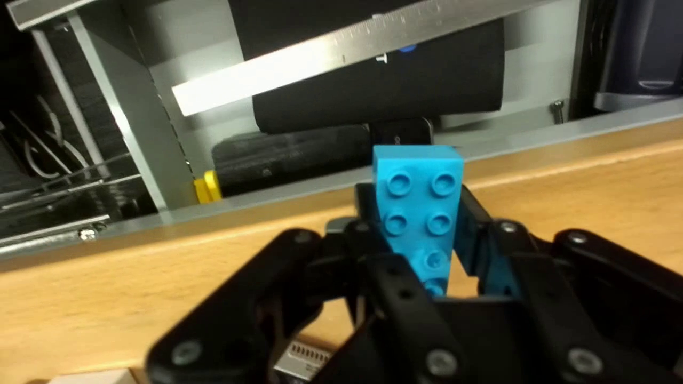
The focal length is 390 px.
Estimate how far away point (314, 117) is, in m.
0.331
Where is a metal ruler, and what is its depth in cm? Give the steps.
Position in the image: (320, 53)
Edge pixels: (356, 23), (367, 58)
Apparent span = √((367 − 356)² + (58 − 23)²) = 37 px
Real span ≈ 2.7 cm
Depth = focal length × real span / apparent span = 390 × 2.7 / 37 = 28.5 cm
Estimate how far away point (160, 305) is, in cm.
26.3
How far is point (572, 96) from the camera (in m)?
0.326
